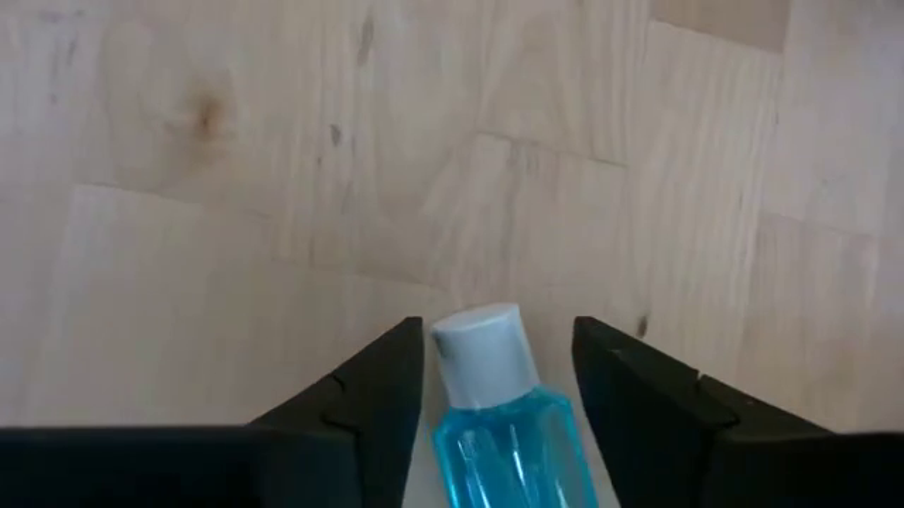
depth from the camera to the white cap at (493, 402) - 4.1 inches
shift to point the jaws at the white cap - left: 0.1 inches, then down: 0.5 inches
